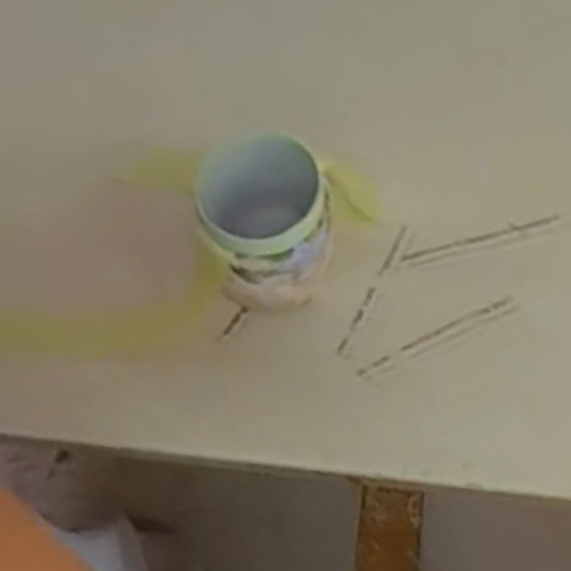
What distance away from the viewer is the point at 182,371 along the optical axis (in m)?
0.547

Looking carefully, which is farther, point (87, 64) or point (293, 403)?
point (87, 64)

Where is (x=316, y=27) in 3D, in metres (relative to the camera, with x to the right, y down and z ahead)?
(0.025, -0.207, 0.755)

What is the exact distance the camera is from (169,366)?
54.9 centimetres

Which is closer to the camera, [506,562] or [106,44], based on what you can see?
[106,44]

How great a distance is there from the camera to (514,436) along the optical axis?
52.5 centimetres

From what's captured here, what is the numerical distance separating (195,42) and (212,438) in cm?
34.9

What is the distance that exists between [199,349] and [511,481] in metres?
0.187

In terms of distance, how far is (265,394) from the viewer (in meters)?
0.543

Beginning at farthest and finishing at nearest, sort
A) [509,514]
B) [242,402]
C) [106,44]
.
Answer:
1. [509,514]
2. [106,44]
3. [242,402]

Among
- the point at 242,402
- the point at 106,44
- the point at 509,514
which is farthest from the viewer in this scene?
the point at 509,514

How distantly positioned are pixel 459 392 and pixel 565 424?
6.0cm

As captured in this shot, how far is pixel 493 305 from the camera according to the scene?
1.830ft

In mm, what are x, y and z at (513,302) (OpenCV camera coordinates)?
(133, 10, 557)

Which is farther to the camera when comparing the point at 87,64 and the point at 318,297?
the point at 87,64

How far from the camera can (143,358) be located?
551mm

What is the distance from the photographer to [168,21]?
2.431 ft

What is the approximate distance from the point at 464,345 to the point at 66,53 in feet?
1.309

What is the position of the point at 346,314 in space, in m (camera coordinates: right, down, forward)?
(0.036, 0.016, 0.561)

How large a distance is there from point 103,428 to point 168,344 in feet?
0.187

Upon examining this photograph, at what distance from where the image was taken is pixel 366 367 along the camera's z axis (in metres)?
0.551

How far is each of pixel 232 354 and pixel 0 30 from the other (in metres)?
0.347

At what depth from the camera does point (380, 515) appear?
3.924 ft
